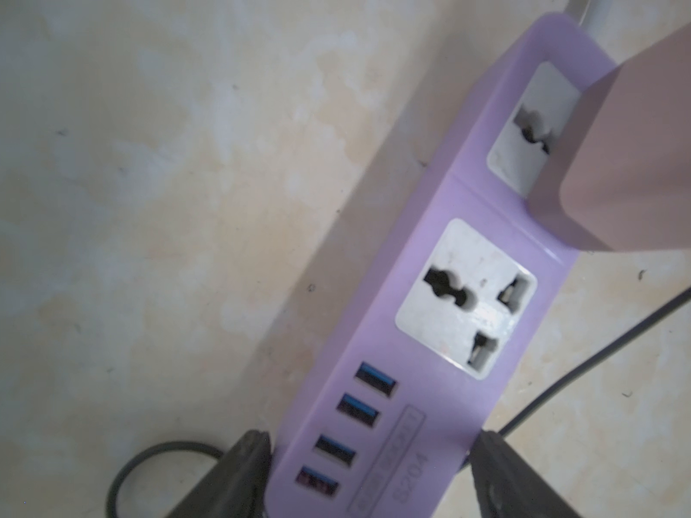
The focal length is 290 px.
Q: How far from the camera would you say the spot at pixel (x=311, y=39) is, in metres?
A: 0.095 metres
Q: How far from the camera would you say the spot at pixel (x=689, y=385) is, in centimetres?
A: 13.0 centimetres
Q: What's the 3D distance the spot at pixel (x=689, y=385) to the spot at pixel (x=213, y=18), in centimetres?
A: 24.1 centimetres
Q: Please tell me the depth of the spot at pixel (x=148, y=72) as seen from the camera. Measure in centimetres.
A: 8.8 centimetres
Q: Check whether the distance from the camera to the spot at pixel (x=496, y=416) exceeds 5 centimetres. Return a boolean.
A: true
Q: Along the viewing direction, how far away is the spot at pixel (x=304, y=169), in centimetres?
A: 9.7 centimetres
